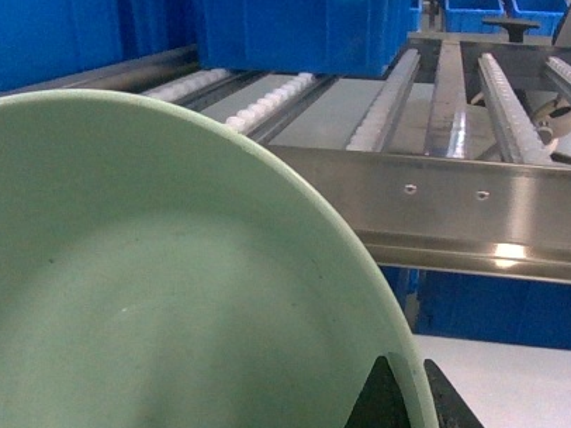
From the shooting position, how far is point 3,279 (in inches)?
5.00

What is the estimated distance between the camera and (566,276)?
1.507ft

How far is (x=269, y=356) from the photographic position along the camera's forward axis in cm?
11.6

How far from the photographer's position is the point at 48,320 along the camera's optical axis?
0.132 metres

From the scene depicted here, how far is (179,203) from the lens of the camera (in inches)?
4.29

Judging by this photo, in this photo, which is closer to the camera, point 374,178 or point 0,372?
point 0,372

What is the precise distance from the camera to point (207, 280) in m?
0.122

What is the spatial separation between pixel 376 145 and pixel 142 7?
0.569 meters

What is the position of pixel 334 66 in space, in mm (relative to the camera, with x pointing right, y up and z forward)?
(82, 239, 930)

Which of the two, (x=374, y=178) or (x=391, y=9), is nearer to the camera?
(x=374, y=178)

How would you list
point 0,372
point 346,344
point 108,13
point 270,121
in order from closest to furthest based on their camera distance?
1. point 346,344
2. point 0,372
3. point 270,121
4. point 108,13

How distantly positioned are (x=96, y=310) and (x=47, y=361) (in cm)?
1.6

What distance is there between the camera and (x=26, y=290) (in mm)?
129

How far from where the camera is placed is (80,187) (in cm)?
10.9

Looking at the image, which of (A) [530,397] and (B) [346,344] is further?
(A) [530,397]

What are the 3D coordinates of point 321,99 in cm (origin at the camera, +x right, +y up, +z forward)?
(6.1, 18.7, 93.6)

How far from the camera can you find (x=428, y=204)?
461 millimetres

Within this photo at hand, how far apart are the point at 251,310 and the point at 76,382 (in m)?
0.046

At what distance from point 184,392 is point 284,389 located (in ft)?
0.085

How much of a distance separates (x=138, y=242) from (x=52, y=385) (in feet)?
0.131

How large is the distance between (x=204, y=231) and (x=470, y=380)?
43.4 centimetres

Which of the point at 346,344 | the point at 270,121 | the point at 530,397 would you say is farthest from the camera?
the point at 270,121

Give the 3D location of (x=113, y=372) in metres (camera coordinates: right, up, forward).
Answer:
(-0.039, -0.036, 0.131)
